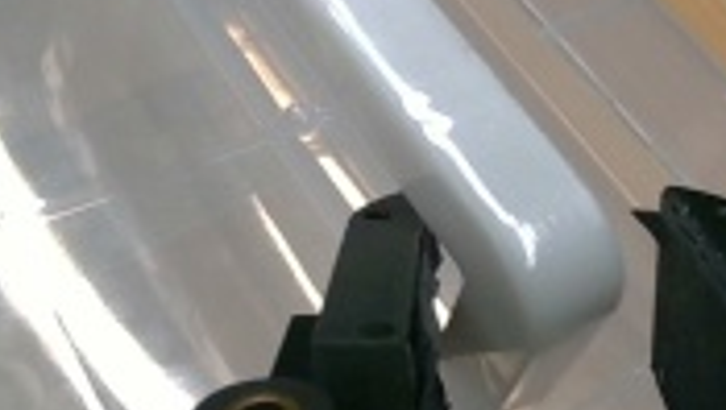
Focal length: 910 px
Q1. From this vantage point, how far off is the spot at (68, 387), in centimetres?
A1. 31.7 cm

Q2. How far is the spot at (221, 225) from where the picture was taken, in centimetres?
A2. 34.9 cm

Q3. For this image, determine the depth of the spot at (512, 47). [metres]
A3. 0.401 m

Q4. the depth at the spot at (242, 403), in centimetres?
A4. 7.1 cm

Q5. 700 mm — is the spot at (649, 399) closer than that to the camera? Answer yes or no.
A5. Yes

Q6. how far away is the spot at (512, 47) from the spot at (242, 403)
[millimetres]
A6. 350 mm

